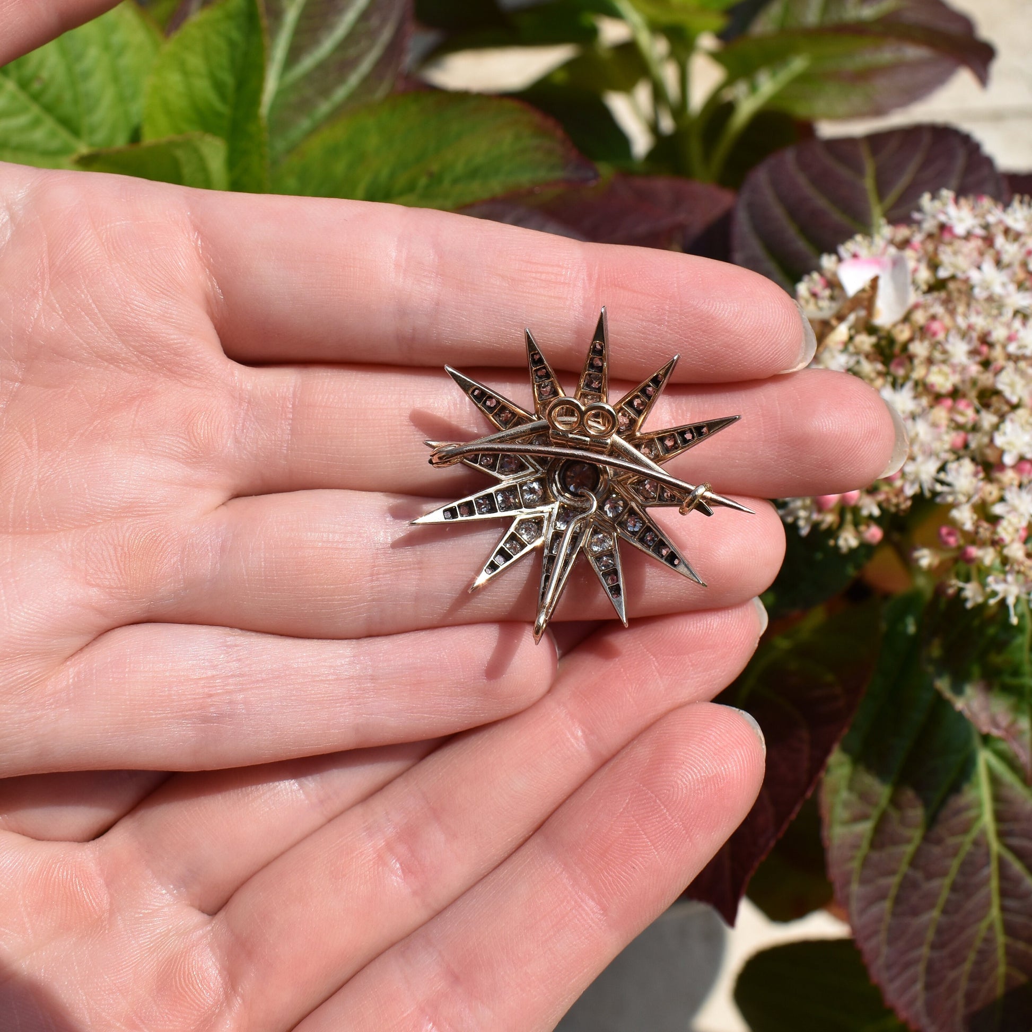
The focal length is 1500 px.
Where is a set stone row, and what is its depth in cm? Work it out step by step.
Pixel: (496, 500)
Endpoints: (424, 519), (544, 489)
Size in the image = sqrt((544 - 424)**2 + (519 - 489)**2) = 124 px
True size ~ 1.5 cm
Depth = focal length * true size / size in the image = 1500 * 1.5 / 124 = 18.1 cm
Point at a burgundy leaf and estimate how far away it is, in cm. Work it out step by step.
Pixel: (794, 732)
Endpoints: (719, 911), (849, 608)
Size in the image = sqrt((849 - 719)**2 + (911 - 608)**2) = 330 px
True size ~ 4.5 cm
Depth = focal length * true size / size in the image = 1500 * 4.5 / 330 = 20.5 cm
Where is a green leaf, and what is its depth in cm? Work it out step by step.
Pixel: (430, 152)
Endpoints: (282, 164), (570, 146)
Size in the image = sqrt((570 - 282)**2 + (164 - 146)**2) = 289 px
True size ~ 4.0 cm
Depth = focal length * true size / size in the image = 1500 * 4.0 / 289 = 20.8 cm
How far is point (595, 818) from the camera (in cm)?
17.4
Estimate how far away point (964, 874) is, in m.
0.202
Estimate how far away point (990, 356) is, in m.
0.180
